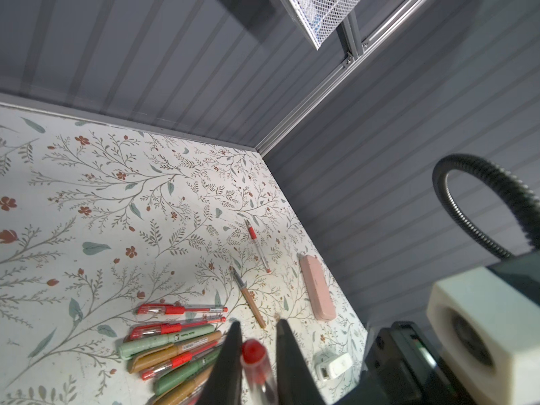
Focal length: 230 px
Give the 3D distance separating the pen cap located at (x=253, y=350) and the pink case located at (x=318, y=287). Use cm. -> 58.2 centimeters
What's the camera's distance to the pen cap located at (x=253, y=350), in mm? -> 79 millimeters
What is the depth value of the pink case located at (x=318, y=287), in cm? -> 62.1 centimeters
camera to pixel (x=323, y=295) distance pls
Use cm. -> 62.0 centimeters
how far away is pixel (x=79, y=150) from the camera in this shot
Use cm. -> 33.9 centimeters
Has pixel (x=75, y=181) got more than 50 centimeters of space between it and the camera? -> No
